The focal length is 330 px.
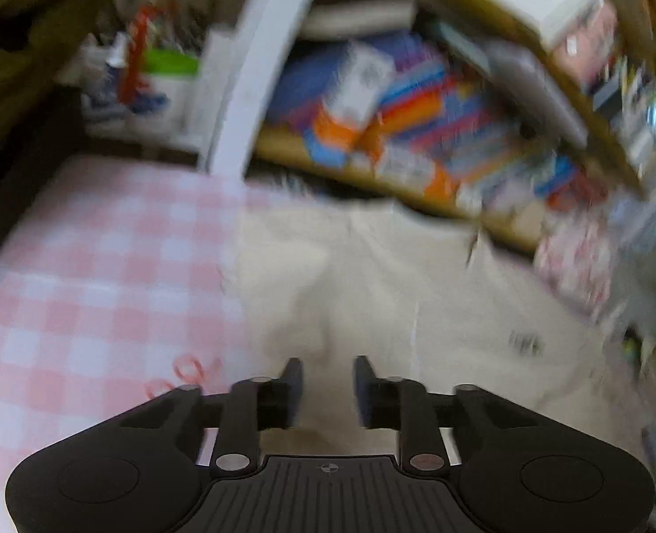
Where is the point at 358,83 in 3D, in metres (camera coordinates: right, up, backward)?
(0.031, 0.195, -0.313)

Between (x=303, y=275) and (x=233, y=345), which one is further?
(x=303, y=275)

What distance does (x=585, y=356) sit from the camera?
1.366 ft

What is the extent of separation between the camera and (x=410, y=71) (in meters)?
0.378

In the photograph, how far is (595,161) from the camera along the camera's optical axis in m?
0.522

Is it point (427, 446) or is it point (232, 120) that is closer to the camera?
point (427, 446)

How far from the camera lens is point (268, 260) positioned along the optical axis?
27.3 centimetres

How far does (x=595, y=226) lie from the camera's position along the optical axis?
0.505 metres

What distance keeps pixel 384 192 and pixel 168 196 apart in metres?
0.268

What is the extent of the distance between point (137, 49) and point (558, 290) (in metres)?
0.758

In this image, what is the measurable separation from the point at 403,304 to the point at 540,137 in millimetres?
411

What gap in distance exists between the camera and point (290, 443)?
0.539ft

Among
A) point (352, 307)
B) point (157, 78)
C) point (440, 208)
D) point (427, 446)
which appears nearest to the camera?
point (427, 446)

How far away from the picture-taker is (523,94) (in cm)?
36.8

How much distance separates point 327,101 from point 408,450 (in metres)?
0.373

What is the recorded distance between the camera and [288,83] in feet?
1.192

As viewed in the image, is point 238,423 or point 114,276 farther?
point 114,276

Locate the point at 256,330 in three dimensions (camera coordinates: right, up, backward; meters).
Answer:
(-0.048, -0.043, -0.217)

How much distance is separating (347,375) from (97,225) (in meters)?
0.227

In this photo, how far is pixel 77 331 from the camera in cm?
15.6

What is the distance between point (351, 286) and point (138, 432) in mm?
215

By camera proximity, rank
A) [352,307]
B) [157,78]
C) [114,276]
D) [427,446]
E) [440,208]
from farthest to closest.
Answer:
1. [440,208]
2. [157,78]
3. [352,307]
4. [114,276]
5. [427,446]

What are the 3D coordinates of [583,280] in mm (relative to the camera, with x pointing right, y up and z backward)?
(507, -21, -513)
